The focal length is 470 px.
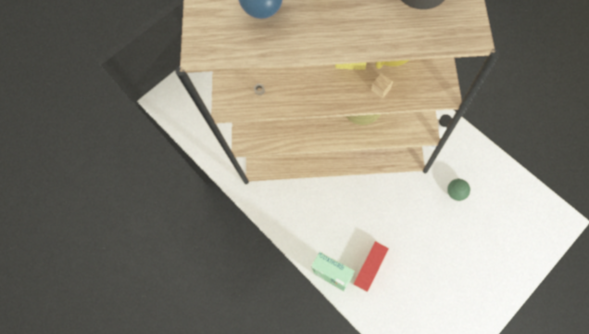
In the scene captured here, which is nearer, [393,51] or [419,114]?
[393,51]

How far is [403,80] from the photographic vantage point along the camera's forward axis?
867mm

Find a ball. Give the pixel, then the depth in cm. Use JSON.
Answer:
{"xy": [458, 189], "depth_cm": 111.5}

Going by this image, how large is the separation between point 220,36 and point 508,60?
6.049 feet

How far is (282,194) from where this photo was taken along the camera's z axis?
120.3 cm

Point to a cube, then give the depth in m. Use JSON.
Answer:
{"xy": [382, 85], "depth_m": 0.838}

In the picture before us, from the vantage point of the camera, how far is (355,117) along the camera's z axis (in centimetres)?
101.4

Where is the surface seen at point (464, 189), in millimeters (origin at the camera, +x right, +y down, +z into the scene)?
(411, 55, 1114)

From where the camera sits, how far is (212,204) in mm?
2032

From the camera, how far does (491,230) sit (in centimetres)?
113.2

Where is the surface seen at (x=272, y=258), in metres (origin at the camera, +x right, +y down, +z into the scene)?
(-0.088, 0.373, 1.938)

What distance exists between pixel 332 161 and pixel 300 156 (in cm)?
8.6

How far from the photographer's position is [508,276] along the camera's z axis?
1.09m

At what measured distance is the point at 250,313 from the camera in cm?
187.7

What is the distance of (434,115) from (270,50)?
49.2 cm

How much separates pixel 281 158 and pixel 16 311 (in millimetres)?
1423

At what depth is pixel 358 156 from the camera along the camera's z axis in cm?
121.4

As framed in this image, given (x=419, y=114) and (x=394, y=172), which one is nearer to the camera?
(x=419, y=114)

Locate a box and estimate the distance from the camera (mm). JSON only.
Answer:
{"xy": [332, 271], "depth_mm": 980}
